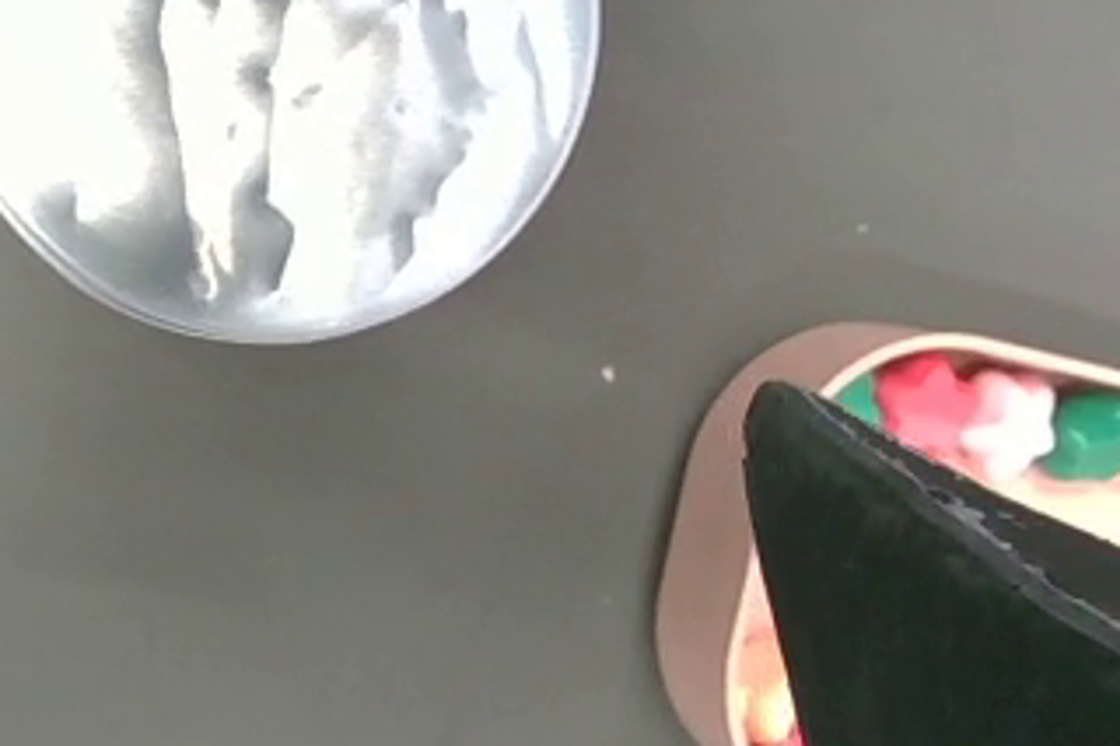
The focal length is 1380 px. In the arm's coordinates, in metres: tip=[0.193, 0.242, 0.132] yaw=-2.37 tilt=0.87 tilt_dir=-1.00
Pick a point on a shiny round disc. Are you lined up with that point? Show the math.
Shiny round disc: pixel (264, 43)
Going straight down, the gripper lands at: (194, 334)
Offset right in the image ≈ -0.003 m
Offset up in the image ≈ 0.045 m
Image right, in the arm's axes = (cos(yaw), sin(yaw)) = (cos(-2.37), sin(-2.37)) = (-0.717, -0.697)
Image up, in the arm's axes = (-sin(yaw), cos(yaw)) = (0.697, -0.717)
Move = offset right * image right + offset up * image up = -0.003 * (-0.717, -0.697) + 0.045 * (0.697, -0.717) = (0.034, -0.030) m
Goal = tip + move = (0.193, 0.242) + (0.034, -0.030) = (0.227, 0.212) m
Distance to move = sqrt(0.034^2 + (-0.030)^2) = 0.045 m
Lined up (within 0.02 m)? 0.045 >= 0.02, so no
